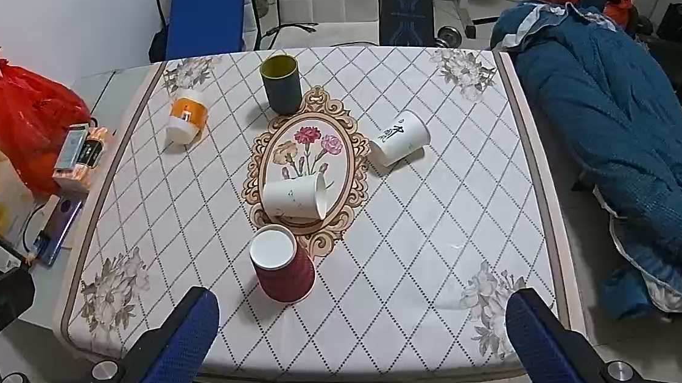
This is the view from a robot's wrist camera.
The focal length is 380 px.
- Tapping the red paper cup at (284, 266) on its right side as the camera sees it: will that move the red paper cup at (284, 266) away from the white cup at (405, 134)?
- Yes.
- If you sort the white cup at (405, 134) and the red paper cup at (284, 266) by x ascending, which is at index 0, the red paper cup at (284, 266) or the white cup at (405, 134)?
- The red paper cup.
